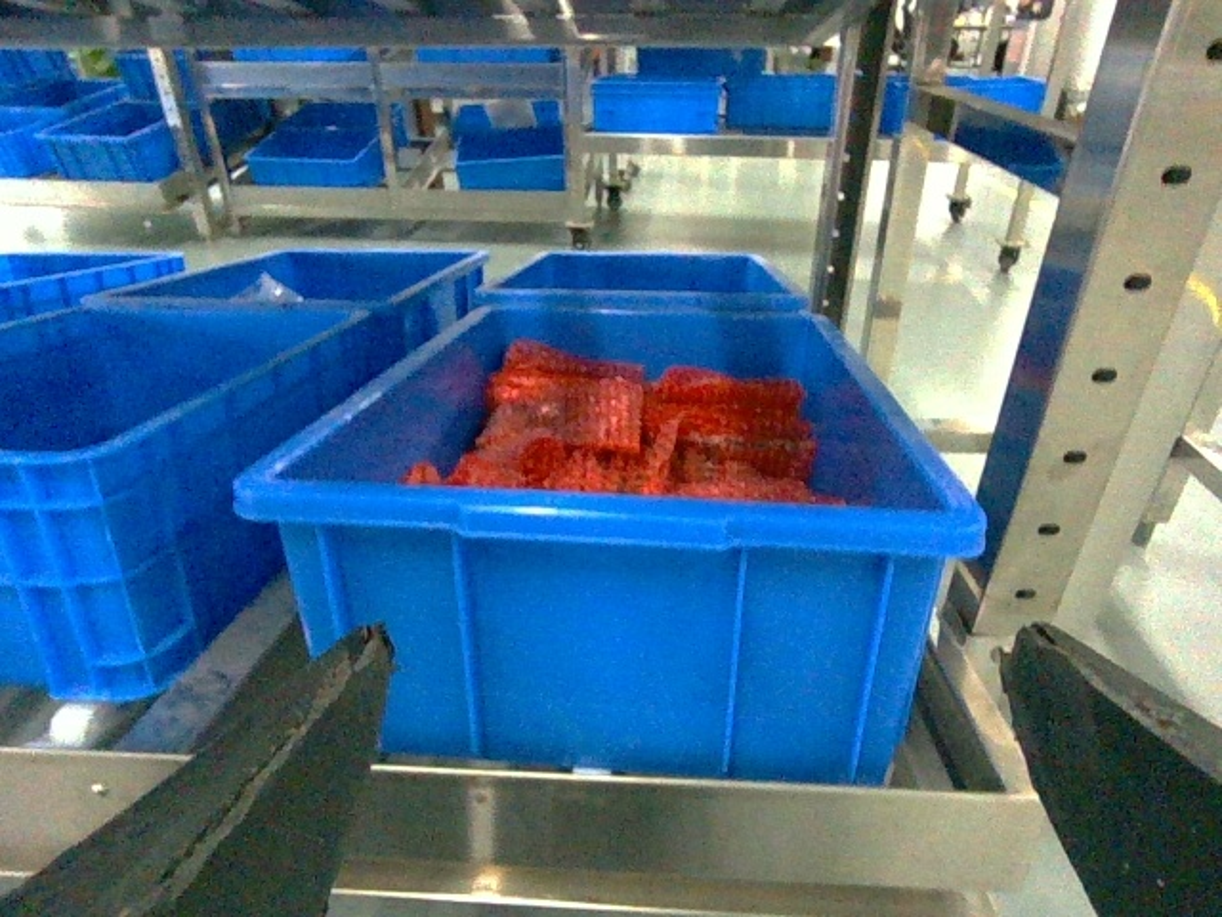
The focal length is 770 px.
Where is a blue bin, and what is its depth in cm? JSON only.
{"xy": [701, 639], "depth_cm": 37.3}
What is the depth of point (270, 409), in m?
0.570
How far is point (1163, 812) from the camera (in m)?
0.076
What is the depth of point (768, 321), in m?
0.764
